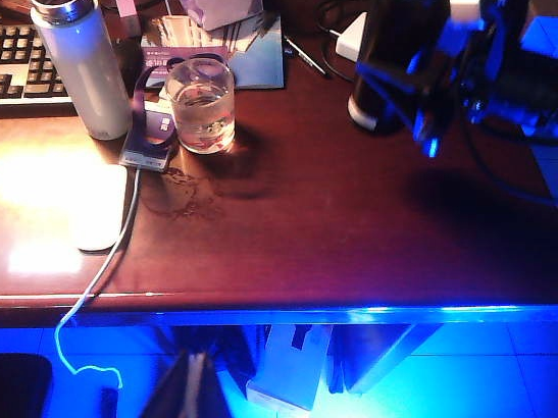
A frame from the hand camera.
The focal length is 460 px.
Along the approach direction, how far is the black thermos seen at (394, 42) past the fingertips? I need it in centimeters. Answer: ~34.3 centimetres
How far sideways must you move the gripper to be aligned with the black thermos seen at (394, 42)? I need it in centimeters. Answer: right by 13.9 centimetres
